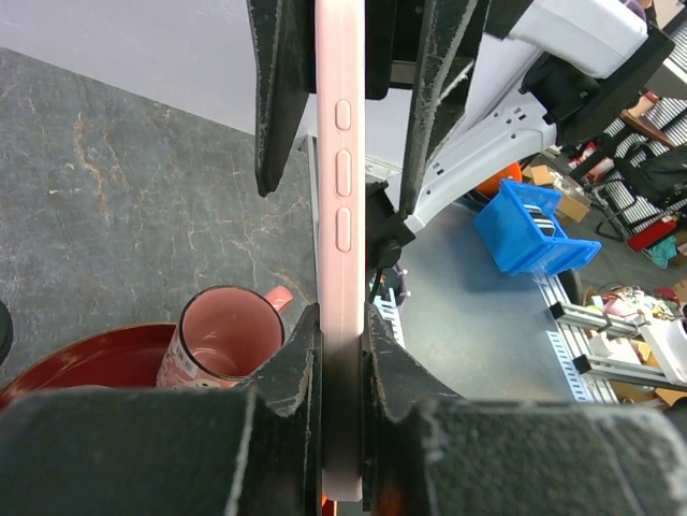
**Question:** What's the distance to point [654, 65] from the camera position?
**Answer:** 39.6 cm

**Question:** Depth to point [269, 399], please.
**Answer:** 7.2 cm

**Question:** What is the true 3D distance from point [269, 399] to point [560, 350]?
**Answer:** 81.3 cm

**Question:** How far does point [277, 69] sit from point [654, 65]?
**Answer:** 42.0 cm

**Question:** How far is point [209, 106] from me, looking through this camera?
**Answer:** 70.0 cm

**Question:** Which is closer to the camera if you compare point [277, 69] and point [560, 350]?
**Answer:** point [277, 69]

